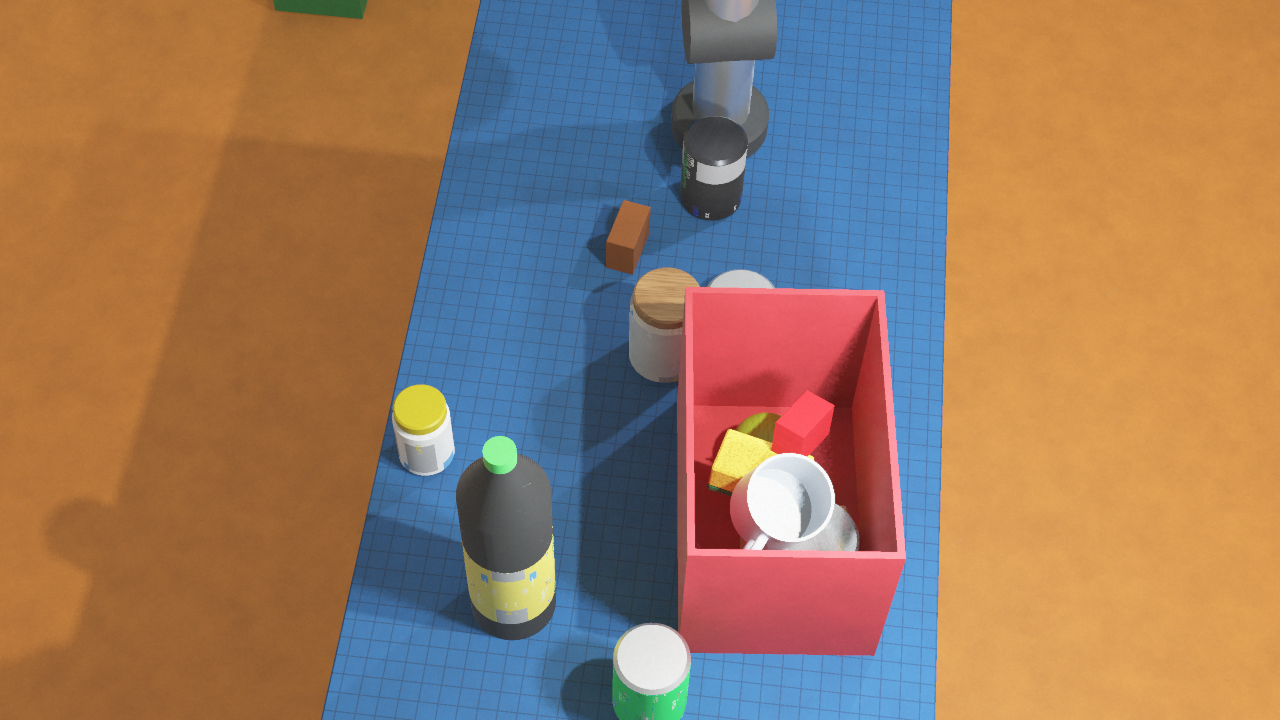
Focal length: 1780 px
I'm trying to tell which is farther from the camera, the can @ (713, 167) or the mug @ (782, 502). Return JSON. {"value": "can"}
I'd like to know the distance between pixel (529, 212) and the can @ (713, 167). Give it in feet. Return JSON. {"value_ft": 0.8}
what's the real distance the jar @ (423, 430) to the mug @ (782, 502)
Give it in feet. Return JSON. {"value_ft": 1.2}
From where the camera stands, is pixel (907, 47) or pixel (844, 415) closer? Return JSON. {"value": "pixel (844, 415)"}
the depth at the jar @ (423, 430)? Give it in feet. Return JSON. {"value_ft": 6.0}
